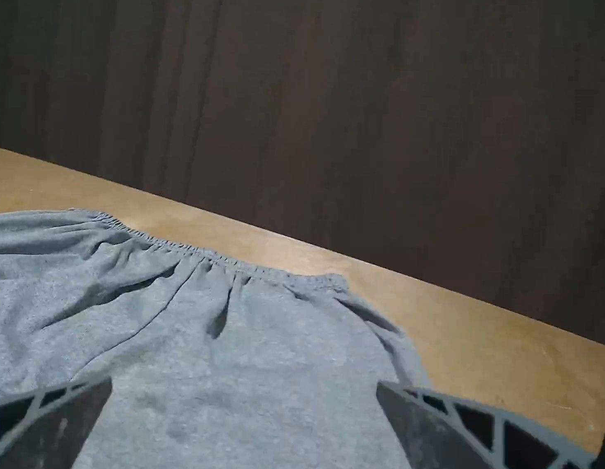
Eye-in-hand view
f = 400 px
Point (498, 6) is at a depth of 35.5 in.
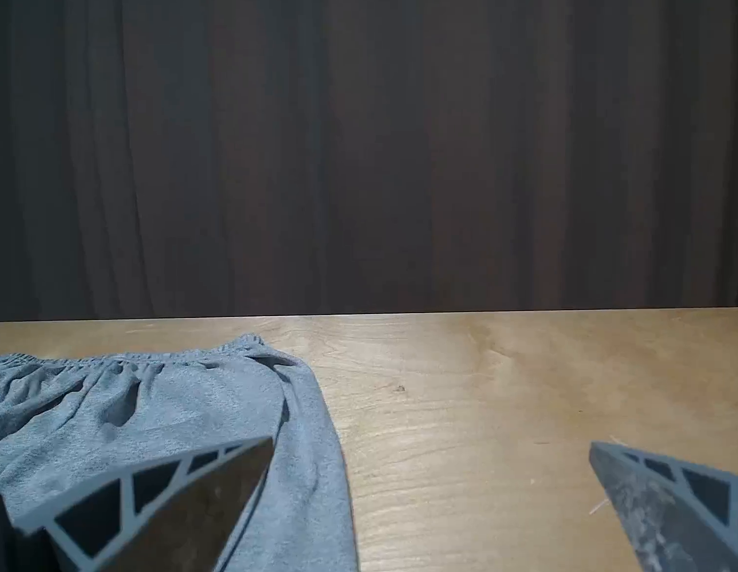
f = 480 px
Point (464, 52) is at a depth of 40.2 in.
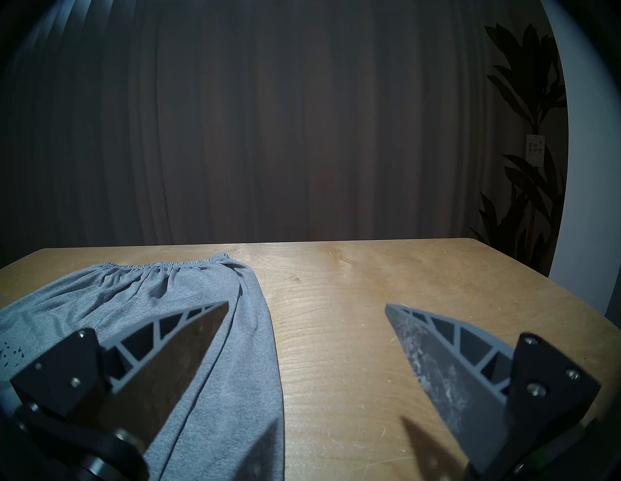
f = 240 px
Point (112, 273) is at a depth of 13.5 in.
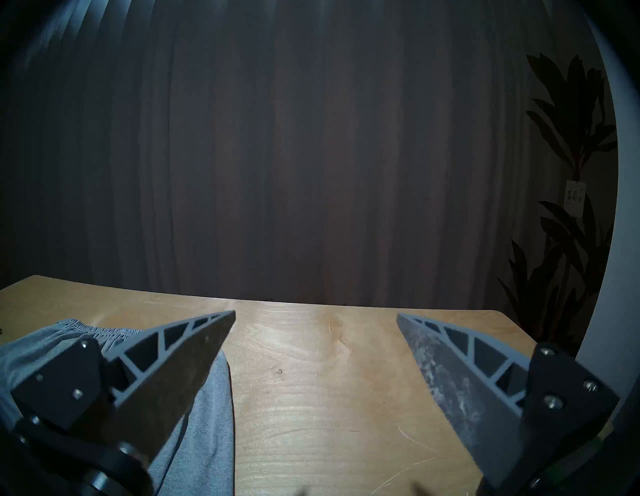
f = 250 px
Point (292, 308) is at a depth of 18.0 in.
